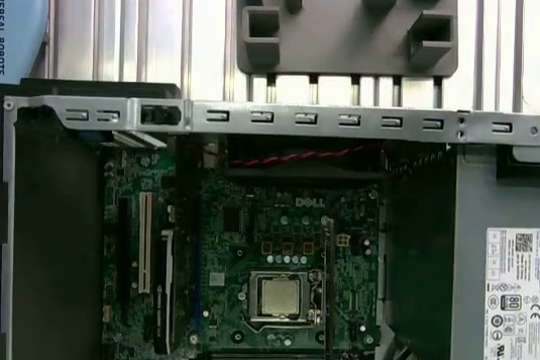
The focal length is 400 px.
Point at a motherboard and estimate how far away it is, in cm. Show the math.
Pixel: (215, 260)
Edges: (104, 286), (377, 294)
Apparent span = sqrt((377 - 104)**2 + (294 - 286)**2) = 273 px
Actual span ~ 24.2 cm
Depth = focal length * actual span / apparent span = 400 * 24.2 / 273 = 35.5 cm
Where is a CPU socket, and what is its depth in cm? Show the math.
Pixel: (280, 293)
Edges: (248, 297), (310, 297)
Apparent span = 310 - 248 = 62 px
Actual span ~ 5.5 cm
Depth = focal length * actual span / apparent span = 400 * 5.5 / 62 = 35.5 cm
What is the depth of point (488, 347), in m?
0.225
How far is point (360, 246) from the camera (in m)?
0.363
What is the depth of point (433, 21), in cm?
34.0
